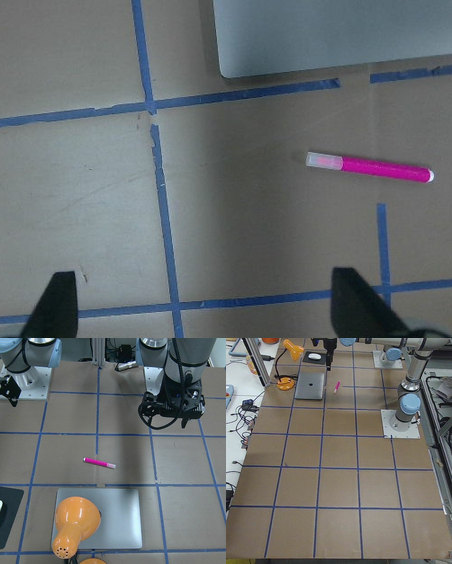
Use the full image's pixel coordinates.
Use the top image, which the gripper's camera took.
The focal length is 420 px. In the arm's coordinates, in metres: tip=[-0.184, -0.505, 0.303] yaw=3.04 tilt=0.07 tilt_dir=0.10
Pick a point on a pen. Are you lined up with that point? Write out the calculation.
Pen: at (369, 168)
Going straight down, the gripper lands at: (198, 147)
Error right in the picture ≈ 0.184 m
Error up in the picture ≈ -0.021 m
Picture right, in the arm's axes = (cos(yaw), sin(yaw)) = (cos(3.04), sin(3.04)) = (-0.995, 0.101)
Picture up, in the arm's axes = (-sin(yaw), cos(yaw)) = (-0.101, -0.995)
Move = error right × picture right + error up × picture up = 0.184 × (-0.995, 0.101) + (-0.021) × (-0.101, -0.995) = (-0.181, 0.039) m
Target = tip + move = (-0.184, -0.505) + (-0.181, 0.039) = (-0.365, -0.466) m
Length of the move = √((-0.181)² + 0.039²) = 0.185 m
Lined up (within 0.02 m)? 0.185 ≥ 0.02, so no
